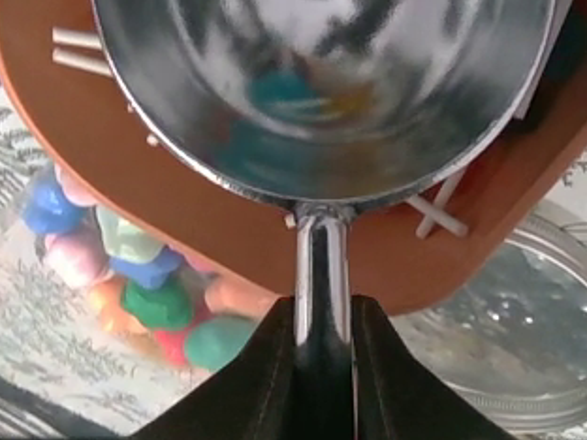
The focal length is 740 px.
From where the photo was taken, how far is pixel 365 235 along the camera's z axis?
0.153 metres

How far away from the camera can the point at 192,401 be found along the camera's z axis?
0.305ft

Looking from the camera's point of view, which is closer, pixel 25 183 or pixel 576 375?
pixel 576 375

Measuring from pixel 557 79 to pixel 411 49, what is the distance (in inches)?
1.11

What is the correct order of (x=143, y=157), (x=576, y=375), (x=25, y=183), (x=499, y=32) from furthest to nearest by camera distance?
1. (x=25, y=183)
2. (x=576, y=375)
3. (x=143, y=157)
4. (x=499, y=32)

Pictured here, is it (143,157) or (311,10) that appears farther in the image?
(143,157)

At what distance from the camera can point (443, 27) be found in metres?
0.114

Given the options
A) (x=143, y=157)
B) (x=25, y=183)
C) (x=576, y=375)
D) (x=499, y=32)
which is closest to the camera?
(x=499, y=32)

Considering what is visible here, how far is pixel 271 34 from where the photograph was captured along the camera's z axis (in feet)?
0.385

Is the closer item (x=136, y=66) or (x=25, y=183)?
(x=136, y=66)

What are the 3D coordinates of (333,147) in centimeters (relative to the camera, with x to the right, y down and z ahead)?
(0.7, -1.2, 12.0)

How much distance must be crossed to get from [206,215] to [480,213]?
0.058m

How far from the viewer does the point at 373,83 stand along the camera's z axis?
119 millimetres

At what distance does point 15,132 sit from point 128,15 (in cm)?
13.8

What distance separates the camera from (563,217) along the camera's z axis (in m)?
0.171

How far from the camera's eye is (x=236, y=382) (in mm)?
98

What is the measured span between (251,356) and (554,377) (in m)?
0.130

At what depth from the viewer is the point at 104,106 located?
150 millimetres

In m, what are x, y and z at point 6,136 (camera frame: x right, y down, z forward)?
(-0.091, -0.027, 0.241)

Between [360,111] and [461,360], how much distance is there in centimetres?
12.5

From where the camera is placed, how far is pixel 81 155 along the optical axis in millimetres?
146

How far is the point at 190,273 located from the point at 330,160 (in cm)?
10.8

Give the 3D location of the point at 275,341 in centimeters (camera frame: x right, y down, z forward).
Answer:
(-0.3, 1.9, 11.6)
